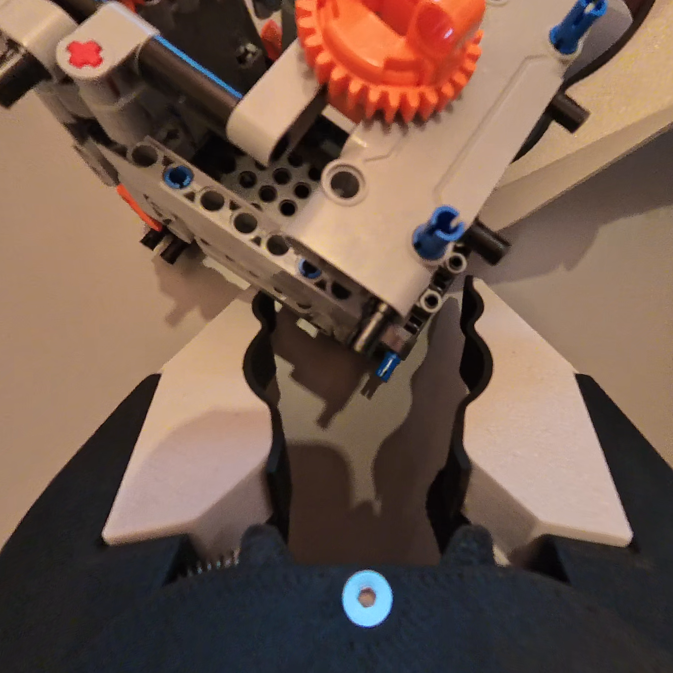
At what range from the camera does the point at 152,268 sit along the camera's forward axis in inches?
6.00

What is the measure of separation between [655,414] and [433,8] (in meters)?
0.19

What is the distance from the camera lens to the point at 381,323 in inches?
2.59

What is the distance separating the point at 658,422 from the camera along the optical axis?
6.58 inches

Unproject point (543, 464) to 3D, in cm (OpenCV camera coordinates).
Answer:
(3.7, 2.2, 6.8)

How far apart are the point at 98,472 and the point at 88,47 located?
0.07m

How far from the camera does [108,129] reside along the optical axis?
7.4cm

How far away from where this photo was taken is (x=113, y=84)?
6.5cm

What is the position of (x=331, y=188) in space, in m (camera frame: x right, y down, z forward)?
(0.000, -0.024, 0.064)

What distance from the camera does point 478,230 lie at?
7.7cm

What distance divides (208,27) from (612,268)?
18.1 centimetres

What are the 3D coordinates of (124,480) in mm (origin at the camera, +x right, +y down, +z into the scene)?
(-35, 24, 72)

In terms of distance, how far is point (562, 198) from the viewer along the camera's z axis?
17.3 centimetres

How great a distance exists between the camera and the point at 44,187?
15.1 cm

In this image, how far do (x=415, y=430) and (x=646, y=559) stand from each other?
0.338ft

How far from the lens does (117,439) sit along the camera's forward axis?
0.08 metres

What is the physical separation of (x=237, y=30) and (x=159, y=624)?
0.12m

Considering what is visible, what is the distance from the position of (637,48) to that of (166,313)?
0.16m
